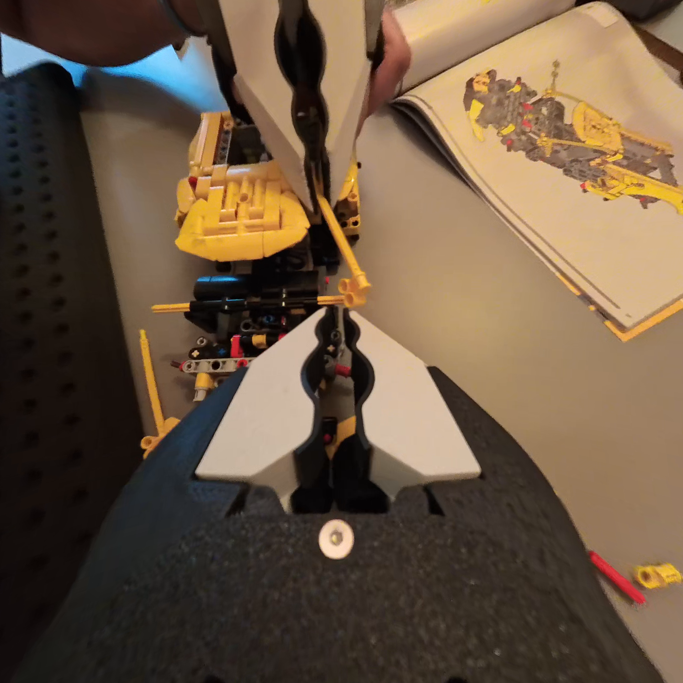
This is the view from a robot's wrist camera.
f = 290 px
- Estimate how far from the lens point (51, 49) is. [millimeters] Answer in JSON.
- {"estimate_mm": 277}
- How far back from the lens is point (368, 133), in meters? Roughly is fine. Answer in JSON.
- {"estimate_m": 0.25}
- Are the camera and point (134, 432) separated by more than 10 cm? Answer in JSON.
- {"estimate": true}
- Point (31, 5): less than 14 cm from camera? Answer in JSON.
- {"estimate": false}
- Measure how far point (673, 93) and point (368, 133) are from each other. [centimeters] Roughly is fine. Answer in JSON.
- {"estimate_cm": 25}
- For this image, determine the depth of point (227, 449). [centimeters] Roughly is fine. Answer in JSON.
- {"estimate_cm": 7}
